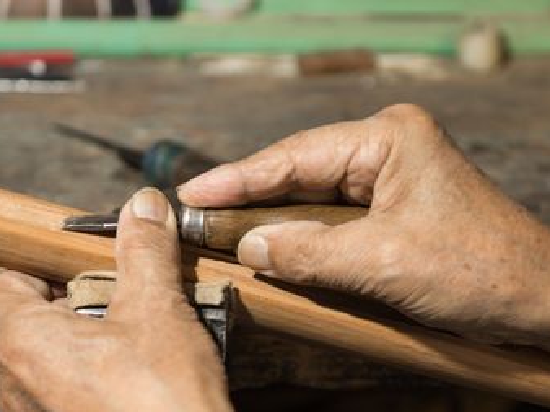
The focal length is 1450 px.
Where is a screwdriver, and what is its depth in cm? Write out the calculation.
Location: (152, 158)
Edge pixels: (54, 126), (209, 170)
Apparent size = √((209 − 54)² + (170 − 126)²) = 161 px
Real size ≈ 9.1 cm
Depth = focal length × real size / apparent size = 1450 × 9.1 / 161 = 82.0 cm
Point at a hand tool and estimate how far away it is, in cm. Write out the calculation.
Location: (226, 222)
Edge pixels: (64, 228), (366, 212)
Apparent size = √((366 − 64)² + (228 − 212)²) = 302 px
Real size ≈ 13.4 cm
Depth = focal length × real size / apparent size = 1450 × 13.4 / 302 = 64.3 cm
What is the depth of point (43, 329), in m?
0.587
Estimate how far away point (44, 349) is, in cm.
58.0
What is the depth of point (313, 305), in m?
0.634
